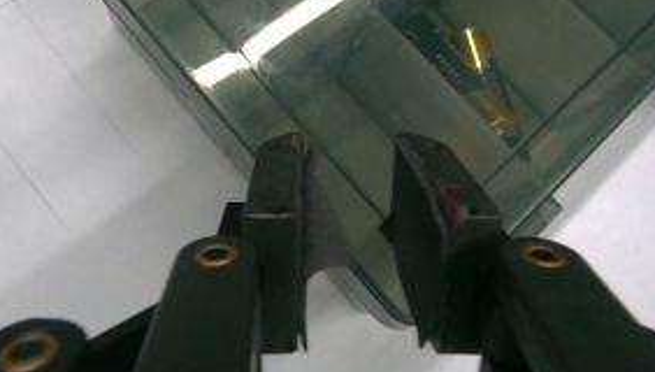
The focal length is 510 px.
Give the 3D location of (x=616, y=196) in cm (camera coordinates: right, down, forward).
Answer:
(9.9, 0.3, 17.9)

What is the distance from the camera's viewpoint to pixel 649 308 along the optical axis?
170 millimetres

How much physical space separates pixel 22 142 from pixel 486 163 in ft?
0.44

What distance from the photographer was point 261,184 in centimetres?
8.3

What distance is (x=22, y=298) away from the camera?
136mm

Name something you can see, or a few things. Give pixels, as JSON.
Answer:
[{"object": "box", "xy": [389, 15]}]

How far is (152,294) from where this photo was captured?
143 mm

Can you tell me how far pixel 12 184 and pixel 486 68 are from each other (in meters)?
0.15

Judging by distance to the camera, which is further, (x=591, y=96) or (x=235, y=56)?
(x=591, y=96)

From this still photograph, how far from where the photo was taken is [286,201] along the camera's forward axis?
0.08 m

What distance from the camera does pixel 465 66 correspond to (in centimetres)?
16.5

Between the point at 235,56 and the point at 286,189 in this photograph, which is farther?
the point at 235,56

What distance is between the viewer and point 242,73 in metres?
0.13

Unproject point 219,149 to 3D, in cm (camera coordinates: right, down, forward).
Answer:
(-3.4, -1.1, 15.7)

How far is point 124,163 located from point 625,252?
0.17 m

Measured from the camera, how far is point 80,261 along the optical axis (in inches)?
5.56

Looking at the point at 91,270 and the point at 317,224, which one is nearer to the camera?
the point at 317,224

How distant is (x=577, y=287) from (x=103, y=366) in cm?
6.0
